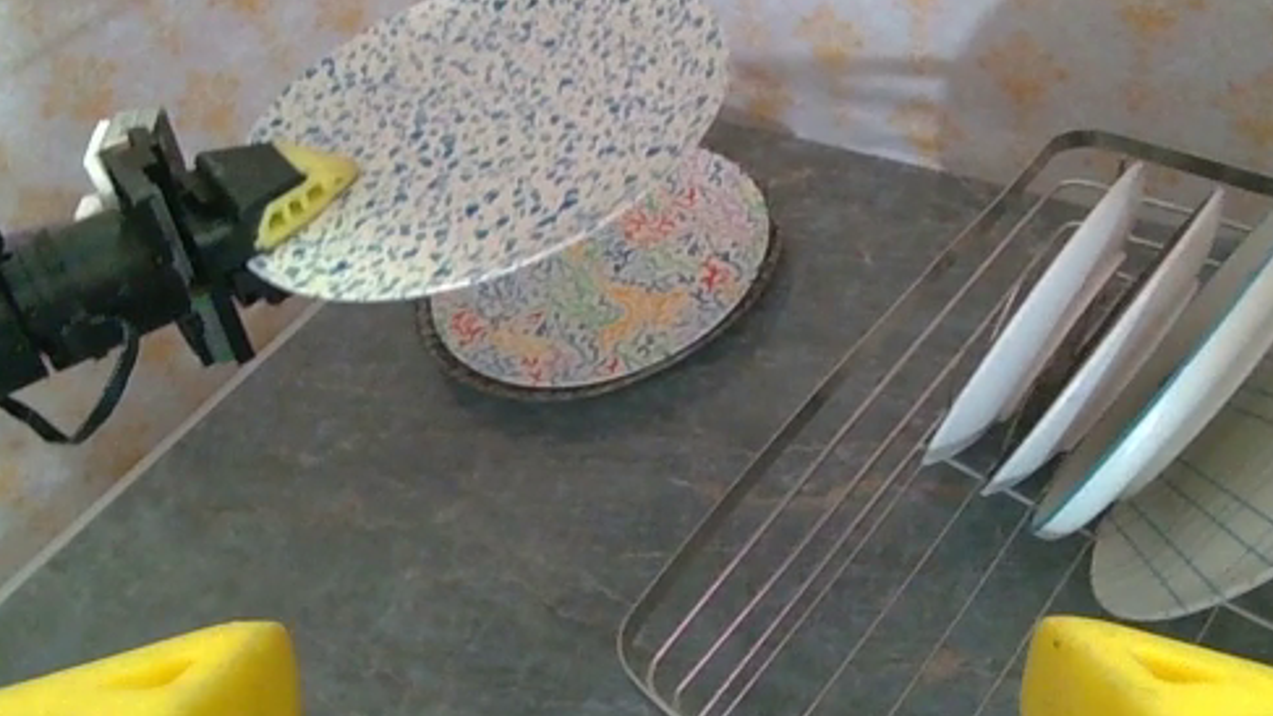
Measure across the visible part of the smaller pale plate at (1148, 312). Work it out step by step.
Real size ≈ 14.1 cm
Opposite edges: (1022, 480), (1220, 217)
Size in pixels = √((1220 - 1022)² + (480 - 217)²) = 329 px
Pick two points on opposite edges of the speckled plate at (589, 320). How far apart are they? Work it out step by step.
Real size ≈ 23.8 cm
Opposite edges: (465, 379), (767, 212)
Size in pixels = √((767 - 465)² + (379 - 212)²) = 345 px
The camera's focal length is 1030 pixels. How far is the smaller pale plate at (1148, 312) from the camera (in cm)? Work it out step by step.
Depth = focal length × real size / size in pixels = 1030 × 14.1 / 329 = 44.1 cm
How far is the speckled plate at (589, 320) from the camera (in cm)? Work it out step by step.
Depth = focal length × real size / size in pixels = 1030 × 23.8 / 345 = 71.1 cm
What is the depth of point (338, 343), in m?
0.78
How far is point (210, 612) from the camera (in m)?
0.63
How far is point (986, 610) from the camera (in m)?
0.51
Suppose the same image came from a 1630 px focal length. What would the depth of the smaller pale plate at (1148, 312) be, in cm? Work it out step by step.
Depth = focal length × real size / size in pixels = 1630 × 14.1 / 329 = 69.9 cm
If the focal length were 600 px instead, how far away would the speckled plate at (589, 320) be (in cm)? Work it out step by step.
Depth = focal length × real size / size in pixels = 600 × 23.8 / 345 = 41.4 cm
